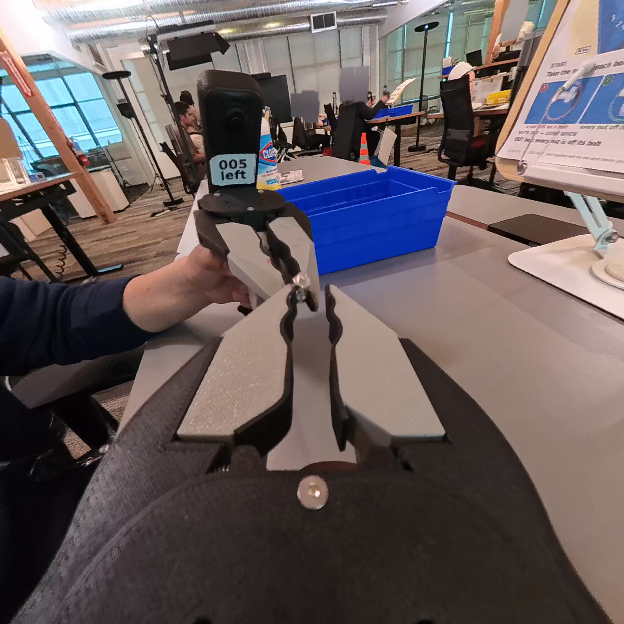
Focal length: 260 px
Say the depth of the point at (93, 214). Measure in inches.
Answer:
181.5 inches
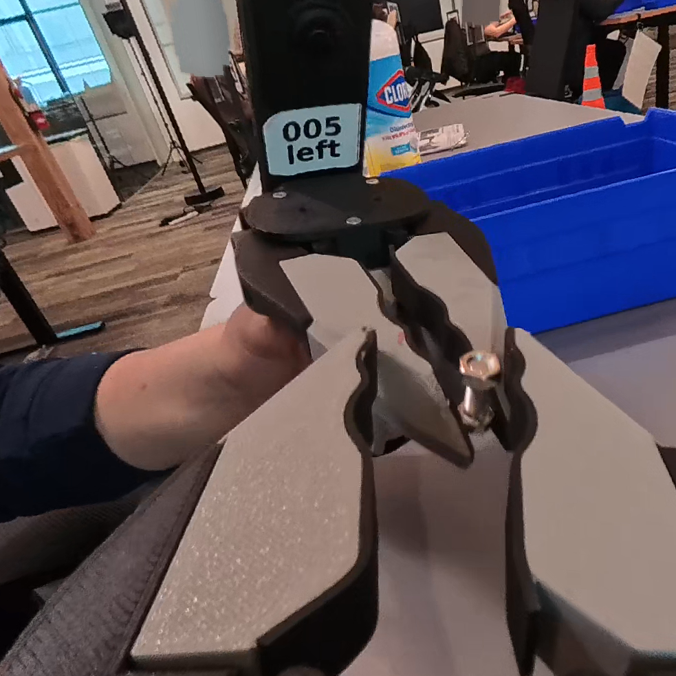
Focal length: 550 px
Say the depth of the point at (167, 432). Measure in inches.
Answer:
13.6 inches
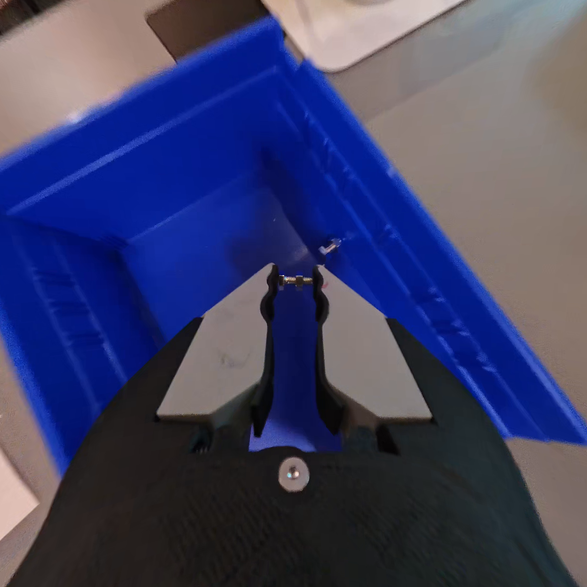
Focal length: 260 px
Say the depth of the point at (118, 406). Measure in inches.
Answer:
2.6 inches
